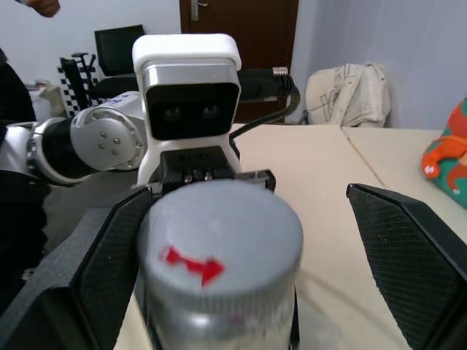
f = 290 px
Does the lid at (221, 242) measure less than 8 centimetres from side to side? Yes
